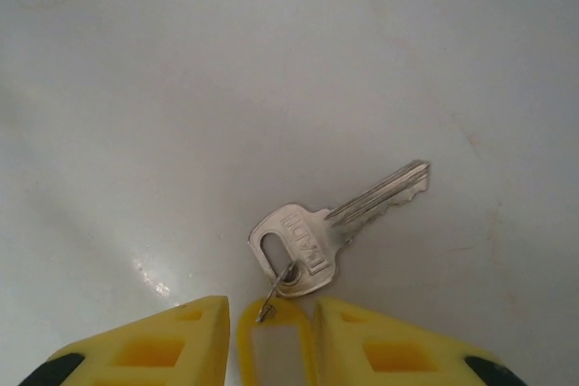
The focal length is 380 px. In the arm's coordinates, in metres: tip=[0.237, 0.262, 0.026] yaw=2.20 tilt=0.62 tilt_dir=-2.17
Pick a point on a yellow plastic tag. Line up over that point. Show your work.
Yellow plastic tag: at (277, 362)
Spot straight below the gripper: (282, 303)
Offset right in the image ≈ -0.001 m
Offset up in the image ≈ -0.017 m
Image right, in the arm's axes = (cos(yaw), sin(yaw)) = (cos(2.20), sin(2.20)) = (-0.589, 0.808)
Image up, in the arm's axes = (-sin(yaw), cos(yaw)) = (-0.808, -0.589)
Move = offset right * image right + offset up * image up = -0.001 * (-0.589, 0.808) + (-0.017) * (-0.808, -0.589) = (0.014, 0.009) m
New position = tip + move = (0.237, 0.262) + (0.014, 0.009) = (0.251, 0.271) m
Length of the move = sqrt(0.014^2 + 0.009^2) = 0.017 m
Lined up to begin with (within 0.02 m)? 0.017 < 0.02, so yes
